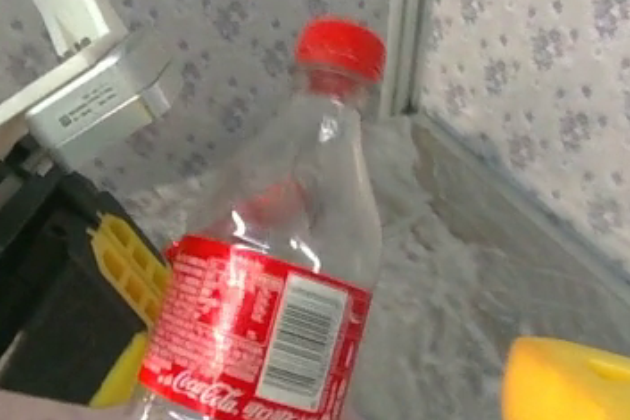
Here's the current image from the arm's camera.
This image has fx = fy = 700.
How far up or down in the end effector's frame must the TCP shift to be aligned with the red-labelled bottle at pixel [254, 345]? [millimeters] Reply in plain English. Shift 66 millimetres down.
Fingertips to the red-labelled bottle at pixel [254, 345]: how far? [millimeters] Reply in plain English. It's 100 millimetres.
